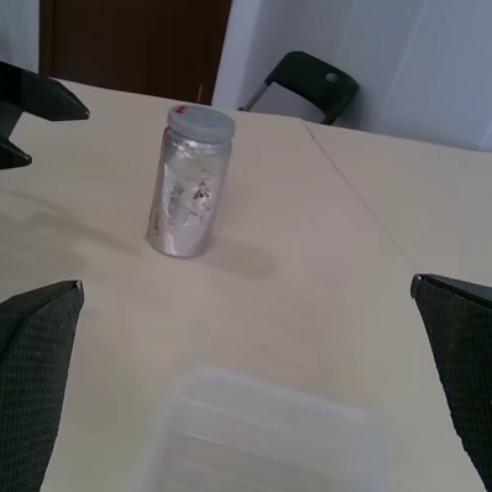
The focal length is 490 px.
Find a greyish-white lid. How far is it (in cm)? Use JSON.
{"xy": [203, 125], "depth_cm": 33.5}
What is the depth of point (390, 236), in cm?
49.7
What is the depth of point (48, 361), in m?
0.083
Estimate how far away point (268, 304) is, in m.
0.363
